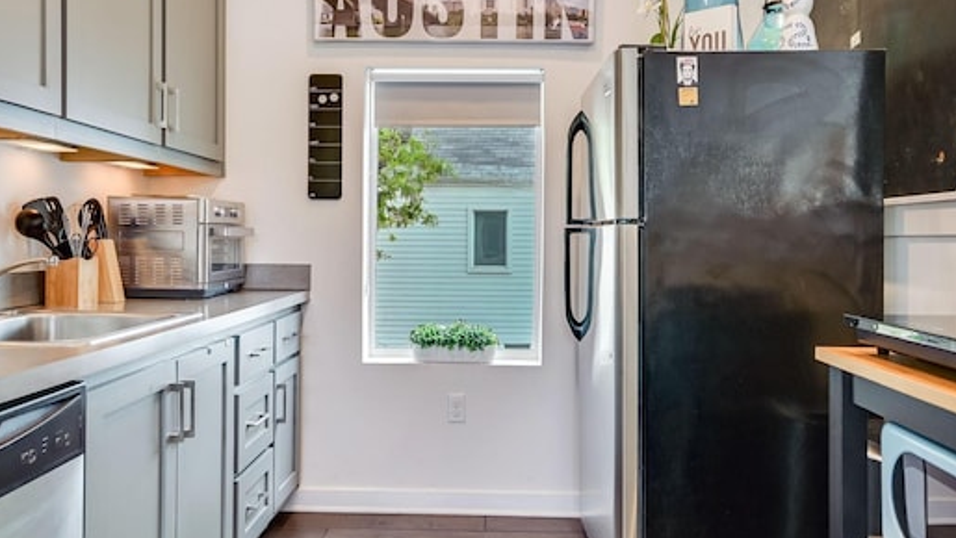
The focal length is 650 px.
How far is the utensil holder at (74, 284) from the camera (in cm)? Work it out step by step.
Edge pixels: (44, 284), (98, 284)
Physical size ≈ 16.5 cm
Size in the image = 98 - 44 = 54 px
Distance = focal length · physical size / size in the image = 650 · 16.5 / 54 = 198.6 cm
